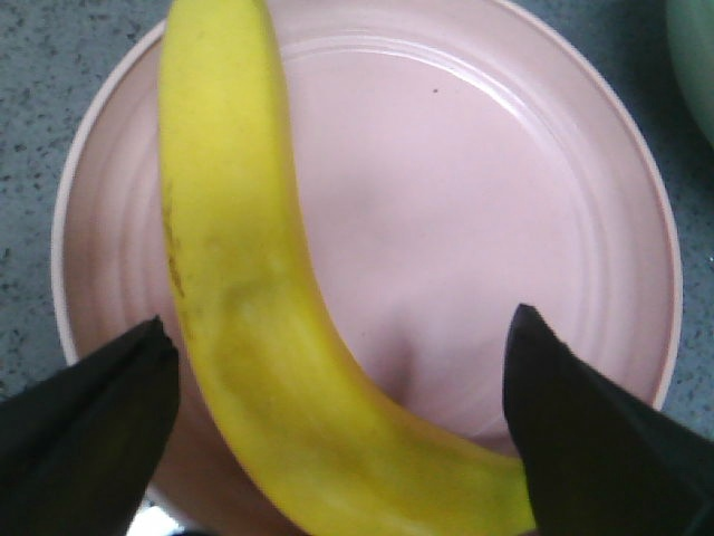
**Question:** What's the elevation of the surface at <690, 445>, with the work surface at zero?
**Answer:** approximately 0.114 meters

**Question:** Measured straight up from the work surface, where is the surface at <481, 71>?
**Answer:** approximately 0.016 meters

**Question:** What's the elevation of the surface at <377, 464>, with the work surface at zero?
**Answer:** approximately 0.056 meters

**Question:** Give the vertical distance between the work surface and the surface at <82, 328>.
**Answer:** approximately 0.027 meters

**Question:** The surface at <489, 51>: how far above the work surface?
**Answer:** approximately 0.020 meters

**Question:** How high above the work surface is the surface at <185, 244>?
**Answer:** approximately 0.050 meters

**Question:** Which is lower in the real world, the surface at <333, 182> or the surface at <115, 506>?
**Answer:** the surface at <333, 182>

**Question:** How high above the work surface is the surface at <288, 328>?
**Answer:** approximately 0.053 meters

